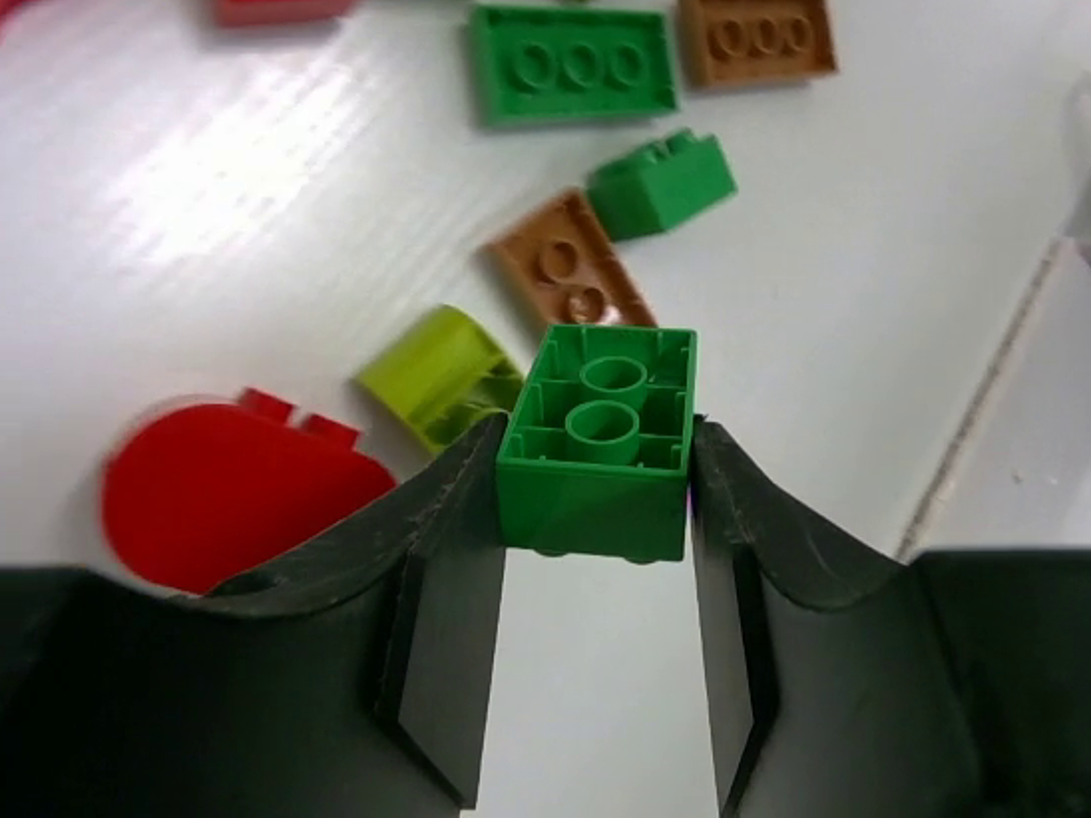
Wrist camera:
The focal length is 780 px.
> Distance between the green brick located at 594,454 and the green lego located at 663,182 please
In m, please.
approximately 0.113m
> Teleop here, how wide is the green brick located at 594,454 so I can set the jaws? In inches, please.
approximately 1.3in
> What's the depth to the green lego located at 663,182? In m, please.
approximately 0.223m
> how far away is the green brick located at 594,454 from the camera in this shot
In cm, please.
approximately 13.1cm
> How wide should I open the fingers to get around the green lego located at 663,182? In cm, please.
approximately 2.5cm
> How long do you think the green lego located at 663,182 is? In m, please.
approximately 0.042m
